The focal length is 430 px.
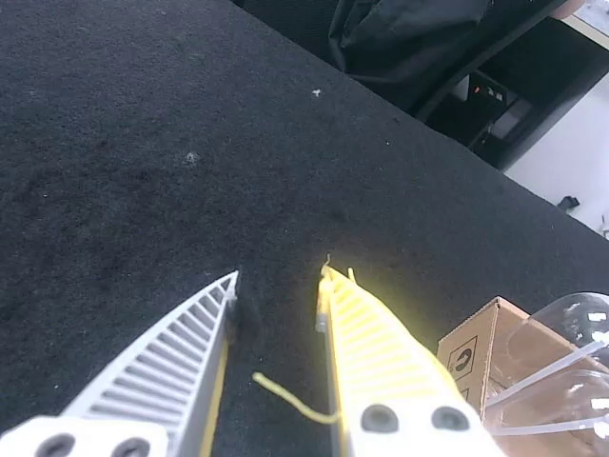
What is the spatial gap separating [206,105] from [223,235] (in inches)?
5.76

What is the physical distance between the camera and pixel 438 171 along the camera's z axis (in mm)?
444

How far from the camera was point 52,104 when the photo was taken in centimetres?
32.1

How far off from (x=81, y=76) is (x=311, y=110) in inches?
8.25

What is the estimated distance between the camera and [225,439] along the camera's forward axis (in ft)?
0.72

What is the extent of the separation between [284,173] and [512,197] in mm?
259

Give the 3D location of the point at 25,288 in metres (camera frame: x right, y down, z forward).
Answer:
(-0.142, 0.034, 0.229)

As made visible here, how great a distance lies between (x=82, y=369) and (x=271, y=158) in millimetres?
217

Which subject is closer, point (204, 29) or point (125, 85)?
point (125, 85)

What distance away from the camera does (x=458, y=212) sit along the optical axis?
407mm

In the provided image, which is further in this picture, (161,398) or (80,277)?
(80,277)

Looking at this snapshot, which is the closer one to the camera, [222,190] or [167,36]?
[222,190]

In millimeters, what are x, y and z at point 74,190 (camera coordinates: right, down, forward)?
(-141, -21, 278)

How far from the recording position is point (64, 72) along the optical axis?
13.70 inches

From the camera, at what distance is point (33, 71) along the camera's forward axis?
0.34 meters

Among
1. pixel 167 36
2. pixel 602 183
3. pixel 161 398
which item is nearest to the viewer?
pixel 161 398

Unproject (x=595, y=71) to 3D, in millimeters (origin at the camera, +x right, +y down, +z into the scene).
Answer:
(983, -495, 1404)

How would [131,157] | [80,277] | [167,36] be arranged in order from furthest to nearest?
[167,36], [131,157], [80,277]

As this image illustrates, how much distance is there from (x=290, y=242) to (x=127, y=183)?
0.396 feet

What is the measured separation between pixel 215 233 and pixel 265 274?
0.04 m

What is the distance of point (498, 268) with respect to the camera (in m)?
0.37

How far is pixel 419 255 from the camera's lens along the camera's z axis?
35.1cm

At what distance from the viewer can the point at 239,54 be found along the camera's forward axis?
1.522 ft
